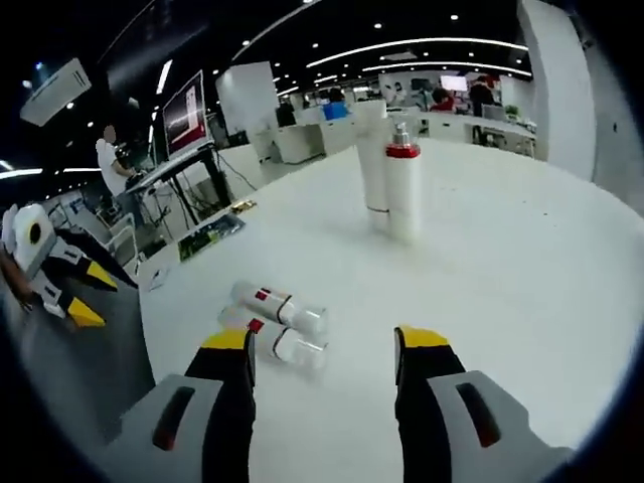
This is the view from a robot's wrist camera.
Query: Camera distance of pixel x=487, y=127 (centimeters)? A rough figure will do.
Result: 145 centimeters
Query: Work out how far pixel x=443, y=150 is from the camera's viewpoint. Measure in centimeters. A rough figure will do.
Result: 65 centimeters
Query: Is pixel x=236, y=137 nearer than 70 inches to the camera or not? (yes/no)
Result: no
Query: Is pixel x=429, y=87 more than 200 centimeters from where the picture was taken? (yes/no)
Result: yes
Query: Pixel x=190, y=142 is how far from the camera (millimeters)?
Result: 545 millimeters
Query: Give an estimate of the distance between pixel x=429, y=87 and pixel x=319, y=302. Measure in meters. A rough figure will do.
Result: 5.89 meters
